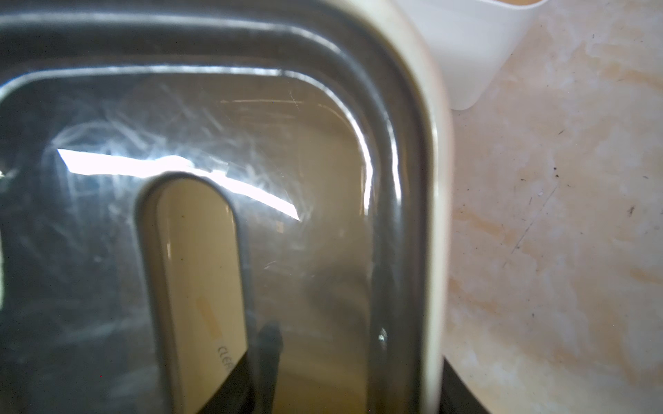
range to the spot at (468, 214) (inches)	7.3
the spot at (518, 220) distance from lens (inches)	7.0
farther item, the spot at (507, 299) vs the spot at (257, 389)	spot at (507, 299)
the spot at (583, 199) depth estimate (inches)	6.7
camera range to the spot at (471, 270) (inches)	7.1
